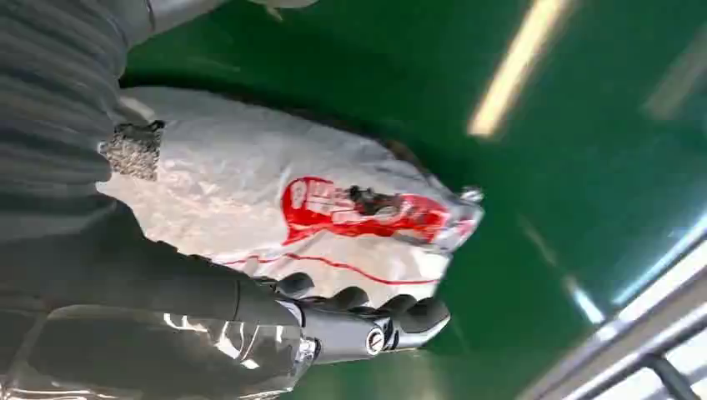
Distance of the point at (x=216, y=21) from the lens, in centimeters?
Approx. 17.3 cm
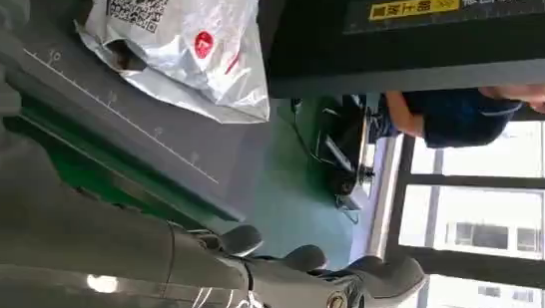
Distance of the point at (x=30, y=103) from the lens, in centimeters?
Approx. 27.5 cm
